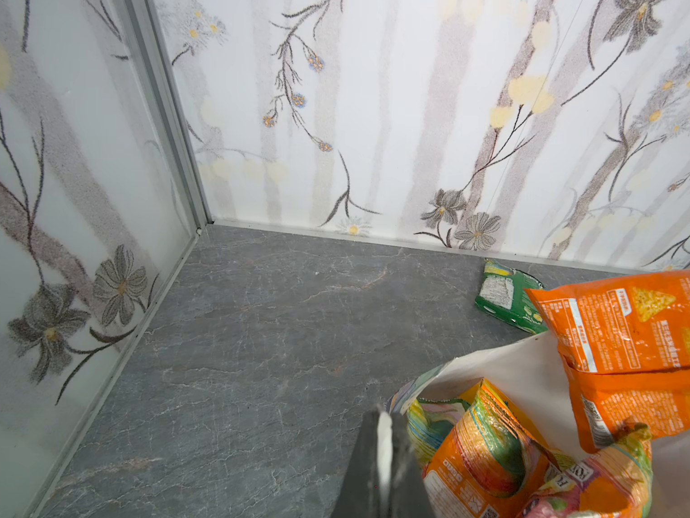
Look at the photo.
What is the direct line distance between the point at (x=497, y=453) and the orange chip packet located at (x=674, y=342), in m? About 0.134 meters apart.
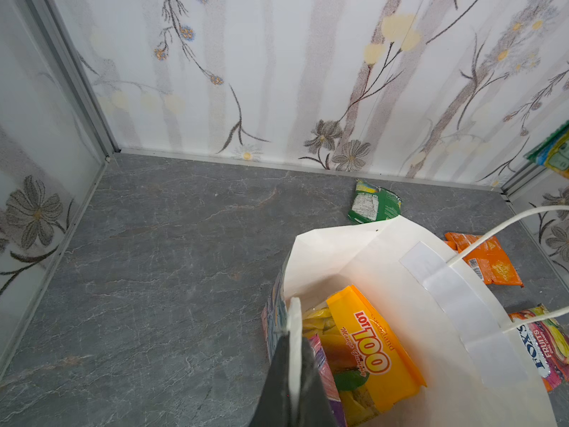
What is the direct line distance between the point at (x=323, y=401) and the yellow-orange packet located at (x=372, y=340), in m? About 0.230 meters apart.
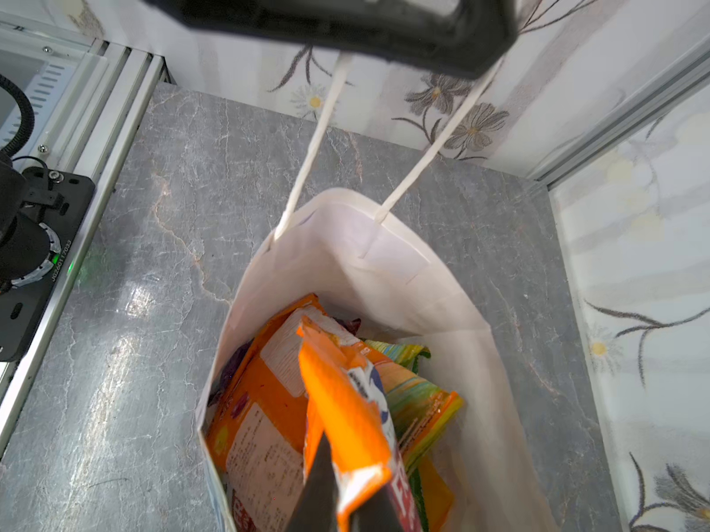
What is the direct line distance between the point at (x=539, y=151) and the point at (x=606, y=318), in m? About 0.299 meters apart.
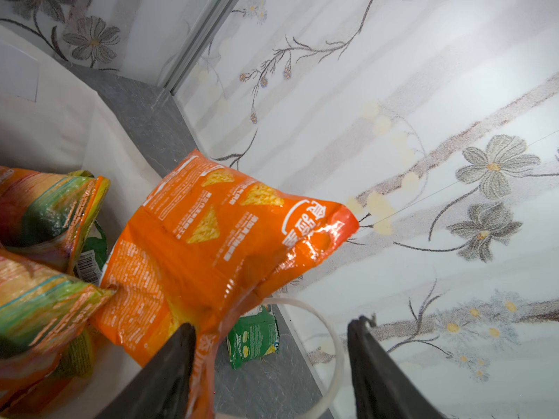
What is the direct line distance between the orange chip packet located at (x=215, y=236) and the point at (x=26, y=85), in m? About 0.178 meters apart.
